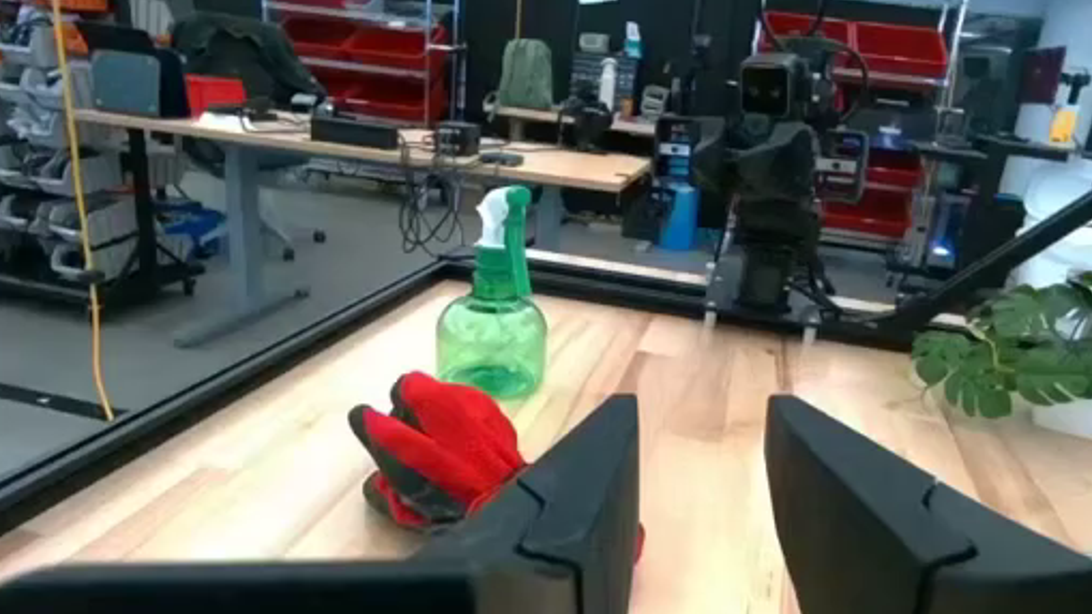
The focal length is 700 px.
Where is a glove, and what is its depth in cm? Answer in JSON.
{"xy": [443, 451], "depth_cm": 36.2}
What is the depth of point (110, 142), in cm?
254.9
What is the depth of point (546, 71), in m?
4.63
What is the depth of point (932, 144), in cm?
442.1
